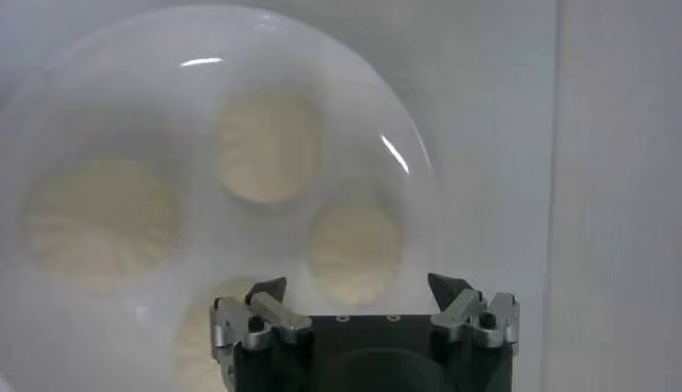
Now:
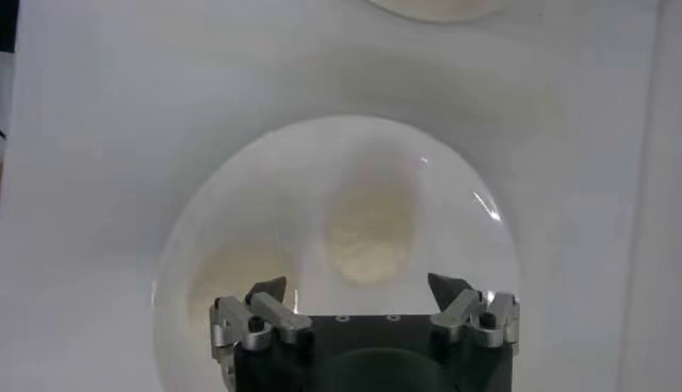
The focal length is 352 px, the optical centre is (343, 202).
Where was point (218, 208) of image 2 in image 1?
[66, 105]
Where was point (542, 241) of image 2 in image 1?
[464, 171]
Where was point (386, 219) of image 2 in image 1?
[288, 136]
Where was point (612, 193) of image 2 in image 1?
[529, 125]
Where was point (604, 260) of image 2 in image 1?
[526, 193]
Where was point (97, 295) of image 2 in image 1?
out of view
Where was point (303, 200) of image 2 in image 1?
[184, 107]
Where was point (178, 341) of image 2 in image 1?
[8, 276]
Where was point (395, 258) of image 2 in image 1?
[302, 182]
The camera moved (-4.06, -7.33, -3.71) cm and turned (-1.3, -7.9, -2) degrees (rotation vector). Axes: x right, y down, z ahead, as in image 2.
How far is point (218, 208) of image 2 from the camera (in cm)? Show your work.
Same point in image 1: (66, 105)
Lens distortion: small
With the camera's turn undone = (66, 105) rotated by (1.3, 7.9, 2) degrees = (139, 97)
Shift in y = 97 - 208 = -111 px
Pixels from centre = 97 - 202 = -105 px
Depth = (focal length * move down - pixels from centre * move ahead) / shift = (352 * (-7.33) - (-105) * (-3.71)) / (-111) = (-2580.16 - 389.55) / (-111) = -2969.71 / (-111) = 26.8 cm
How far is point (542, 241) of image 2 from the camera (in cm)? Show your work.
Same point in image 1: (464, 171)
Lens distortion: small
With the camera's turn undone = (464, 171) rotated by (1.3, 7.9, 2) degrees = (523, 166)
Shift in y = 166 - 241 = -75 px
Pixels from centre = 166 - 202 = -36 px
Depth = (focal length * move down - pixels from centre * move ahead) / shift = (352 * (-7.33) - (-36) * (-3.71)) / (-75) = (-2580.16 - 133.56) / (-75) = -2713.72 / (-75) = 36.2 cm
